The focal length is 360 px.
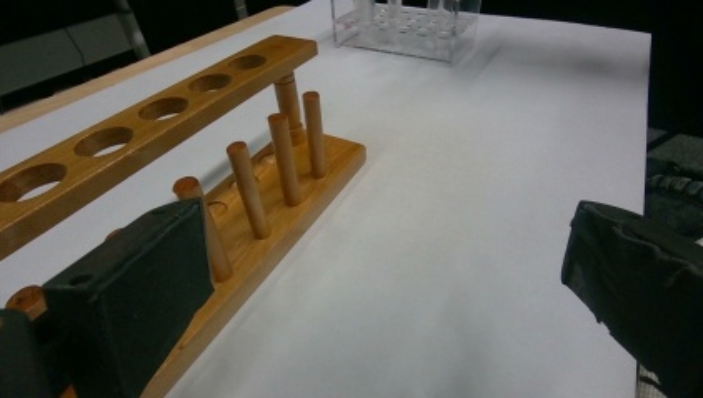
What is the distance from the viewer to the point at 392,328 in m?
0.173

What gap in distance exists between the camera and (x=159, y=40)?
81.62 inches

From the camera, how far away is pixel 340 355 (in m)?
0.165

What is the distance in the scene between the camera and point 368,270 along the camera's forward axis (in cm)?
19.9

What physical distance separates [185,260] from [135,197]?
217mm

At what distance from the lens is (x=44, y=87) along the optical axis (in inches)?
65.43

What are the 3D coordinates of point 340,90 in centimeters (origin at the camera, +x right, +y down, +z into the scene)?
(-1.1, -10.9, 36.6)

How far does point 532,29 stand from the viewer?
1.540 feet

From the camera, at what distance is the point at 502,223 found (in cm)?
21.9

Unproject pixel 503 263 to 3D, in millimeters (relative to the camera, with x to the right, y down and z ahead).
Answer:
(83, 35, 197)

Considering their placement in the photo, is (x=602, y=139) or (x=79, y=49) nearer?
(x=602, y=139)

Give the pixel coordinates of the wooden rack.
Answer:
(157, 122)

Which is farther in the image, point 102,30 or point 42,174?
point 102,30

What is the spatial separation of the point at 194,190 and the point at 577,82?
371 millimetres

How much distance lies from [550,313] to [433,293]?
0.182 ft

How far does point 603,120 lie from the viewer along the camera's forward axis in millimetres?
298

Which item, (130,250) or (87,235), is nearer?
(130,250)
